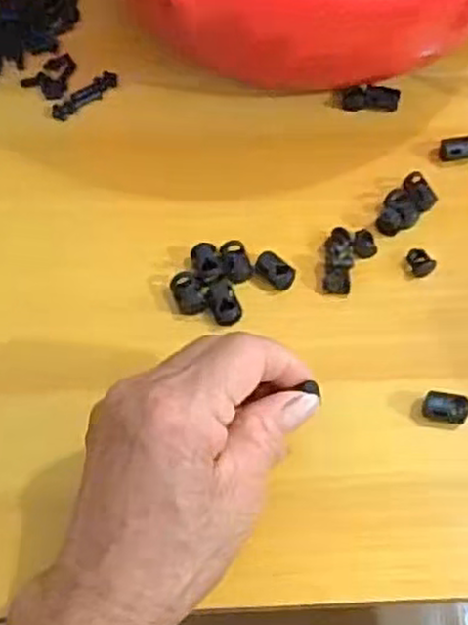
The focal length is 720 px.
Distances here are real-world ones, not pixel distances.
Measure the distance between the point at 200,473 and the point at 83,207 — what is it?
0.196m

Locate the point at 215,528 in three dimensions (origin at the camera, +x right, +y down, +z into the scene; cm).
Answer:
(-0.6, 7.5, 24.3)

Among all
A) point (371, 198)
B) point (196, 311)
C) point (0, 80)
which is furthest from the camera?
point (0, 80)

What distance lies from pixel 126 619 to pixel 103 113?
0.286 metres

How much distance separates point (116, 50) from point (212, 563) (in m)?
0.313

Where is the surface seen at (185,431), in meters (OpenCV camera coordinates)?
(-0.016, 0.041, 0.241)

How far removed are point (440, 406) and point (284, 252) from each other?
0.359 feet

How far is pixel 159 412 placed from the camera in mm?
241

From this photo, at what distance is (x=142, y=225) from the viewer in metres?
0.383

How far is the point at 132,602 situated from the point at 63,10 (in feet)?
1.197

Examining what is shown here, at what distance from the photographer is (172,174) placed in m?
0.402

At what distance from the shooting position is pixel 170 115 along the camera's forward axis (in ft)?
1.372

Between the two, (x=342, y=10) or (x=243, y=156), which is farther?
(x=243, y=156)

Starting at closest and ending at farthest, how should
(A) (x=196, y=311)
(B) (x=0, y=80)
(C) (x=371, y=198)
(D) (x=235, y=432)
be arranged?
(D) (x=235, y=432) → (A) (x=196, y=311) → (C) (x=371, y=198) → (B) (x=0, y=80)

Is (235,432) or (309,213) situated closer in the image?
(235,432)

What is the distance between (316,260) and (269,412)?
11.3 cm

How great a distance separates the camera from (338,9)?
36.9cm

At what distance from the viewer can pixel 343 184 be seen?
399 mm

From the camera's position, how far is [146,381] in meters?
0.252

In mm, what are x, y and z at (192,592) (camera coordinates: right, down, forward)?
(-14, 96, 240)

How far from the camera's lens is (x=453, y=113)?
1.371 feet

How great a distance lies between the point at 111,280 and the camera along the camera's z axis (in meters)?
0.366

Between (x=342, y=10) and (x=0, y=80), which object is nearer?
(x=342, y=10)
